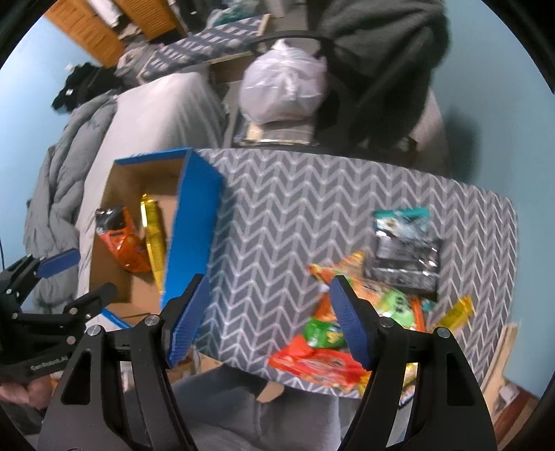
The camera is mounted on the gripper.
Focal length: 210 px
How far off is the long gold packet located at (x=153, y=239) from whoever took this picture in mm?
361 mm.
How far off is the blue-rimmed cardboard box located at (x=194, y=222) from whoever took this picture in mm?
309 mm.
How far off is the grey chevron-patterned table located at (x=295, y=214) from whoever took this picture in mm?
335 mm.
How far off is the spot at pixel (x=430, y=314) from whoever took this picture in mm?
243 mm.
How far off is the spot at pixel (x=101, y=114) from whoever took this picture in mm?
967 mm.
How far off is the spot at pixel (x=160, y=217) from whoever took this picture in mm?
408 mm.
